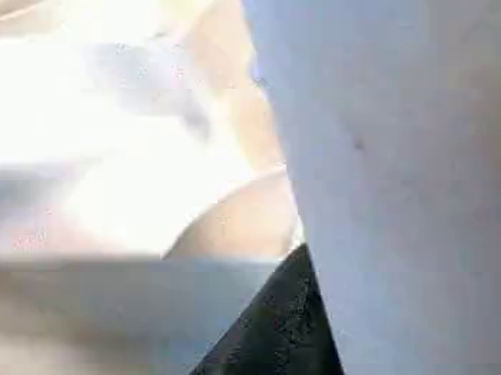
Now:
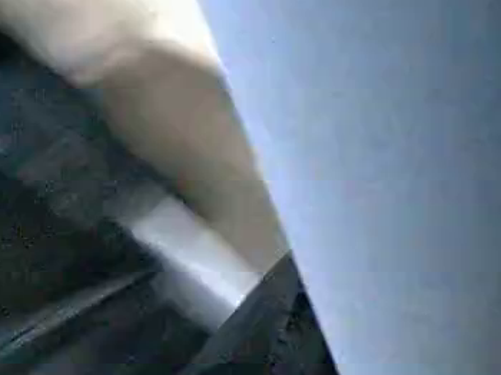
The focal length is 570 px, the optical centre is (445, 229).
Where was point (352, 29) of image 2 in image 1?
out of view
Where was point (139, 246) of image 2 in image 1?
out of view
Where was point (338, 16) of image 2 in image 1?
out of view
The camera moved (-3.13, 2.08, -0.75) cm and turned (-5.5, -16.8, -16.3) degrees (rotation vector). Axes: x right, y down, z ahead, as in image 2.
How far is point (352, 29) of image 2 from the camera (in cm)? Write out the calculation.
In image 1: out of view, so can't triangulate
Depth by eye ≈ 4.0 cm
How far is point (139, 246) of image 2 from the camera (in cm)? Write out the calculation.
In image 1: out of view, so can't triangulate
Depth by eye ≈ 17.4 cm
